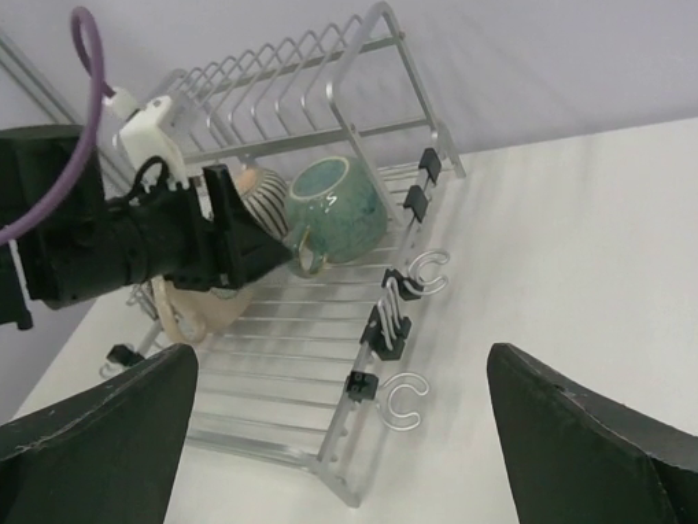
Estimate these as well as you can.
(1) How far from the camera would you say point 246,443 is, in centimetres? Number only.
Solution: 44.4
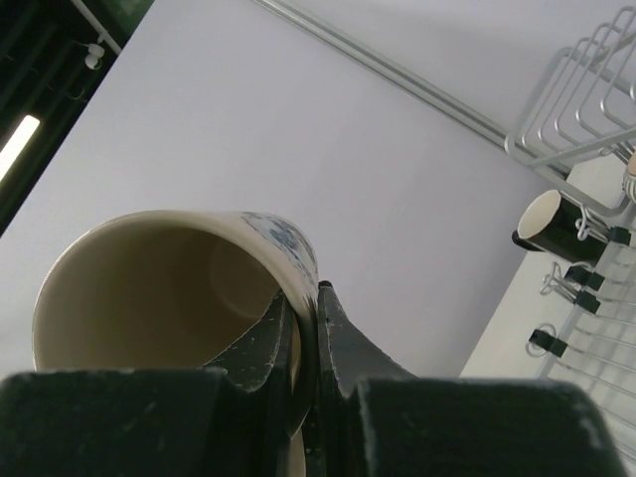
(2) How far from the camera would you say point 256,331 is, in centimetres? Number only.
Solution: 9.9
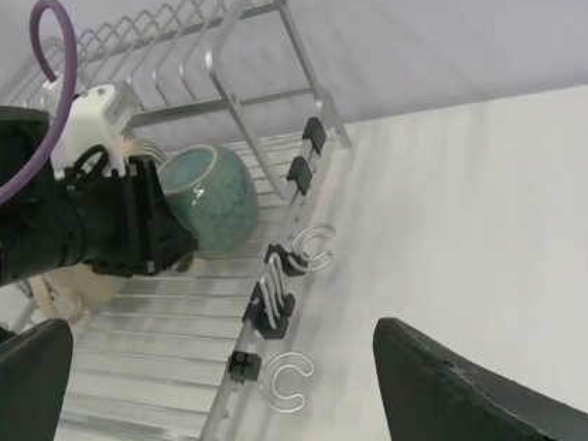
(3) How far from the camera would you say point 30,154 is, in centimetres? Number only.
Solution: 34.5
